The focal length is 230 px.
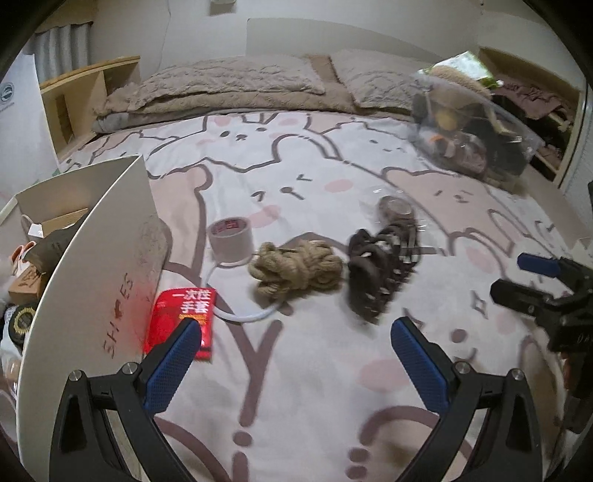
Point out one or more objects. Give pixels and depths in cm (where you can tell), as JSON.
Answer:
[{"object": "white box", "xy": [96, 260]}, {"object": "white tape roll", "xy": [231, 240], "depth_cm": 20.2}, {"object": "red packet", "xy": [178, 316]}, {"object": "white ring", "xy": [246, 318]}, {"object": "dark wrapped roll", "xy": [396, 208], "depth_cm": 24.9}]

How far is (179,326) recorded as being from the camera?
0.095m

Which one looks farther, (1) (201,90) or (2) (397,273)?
(1) (201,90)

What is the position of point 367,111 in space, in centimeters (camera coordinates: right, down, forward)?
(25.4, -49.7, 64.6)

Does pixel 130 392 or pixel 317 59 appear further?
pixel 317 59

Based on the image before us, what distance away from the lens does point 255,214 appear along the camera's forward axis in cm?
26.9

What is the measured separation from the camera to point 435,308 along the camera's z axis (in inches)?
7.32

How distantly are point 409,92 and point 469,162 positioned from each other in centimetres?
44.2

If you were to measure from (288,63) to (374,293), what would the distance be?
0.885 m

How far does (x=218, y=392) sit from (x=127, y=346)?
76 mm

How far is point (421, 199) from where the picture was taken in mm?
314

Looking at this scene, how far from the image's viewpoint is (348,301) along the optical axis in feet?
0.627

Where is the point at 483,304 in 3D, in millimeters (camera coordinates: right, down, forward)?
(210, 56, 184)

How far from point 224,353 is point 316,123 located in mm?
538

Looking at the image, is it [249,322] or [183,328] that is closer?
[183,328]

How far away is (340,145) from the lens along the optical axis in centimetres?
41.6

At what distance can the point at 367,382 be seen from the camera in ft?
0.471

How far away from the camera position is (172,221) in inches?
10.25
